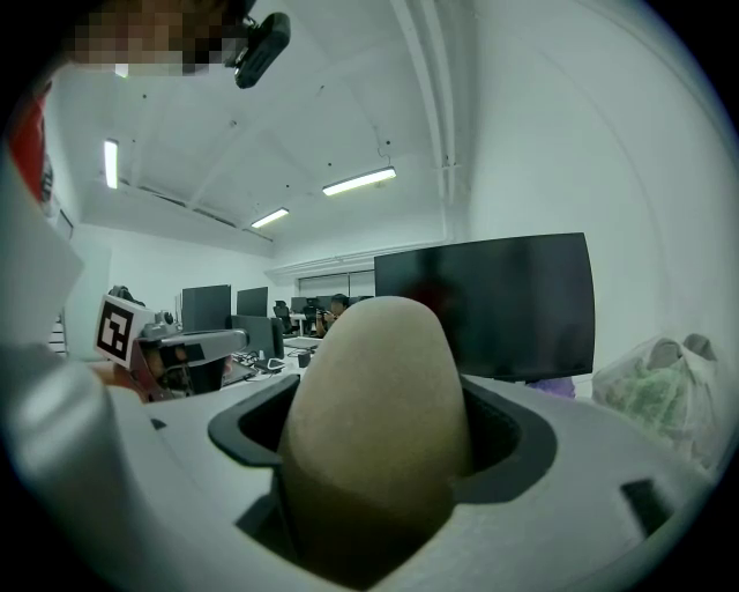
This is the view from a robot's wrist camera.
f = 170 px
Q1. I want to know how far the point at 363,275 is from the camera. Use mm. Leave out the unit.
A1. 4304

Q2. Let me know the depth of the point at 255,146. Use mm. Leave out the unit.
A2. 1919

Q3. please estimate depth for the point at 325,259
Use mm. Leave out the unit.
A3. 3905

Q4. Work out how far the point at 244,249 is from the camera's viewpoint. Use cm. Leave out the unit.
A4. 427.4

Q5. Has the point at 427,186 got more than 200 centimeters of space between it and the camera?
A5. yes

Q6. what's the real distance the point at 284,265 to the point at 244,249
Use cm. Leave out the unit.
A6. 128.3

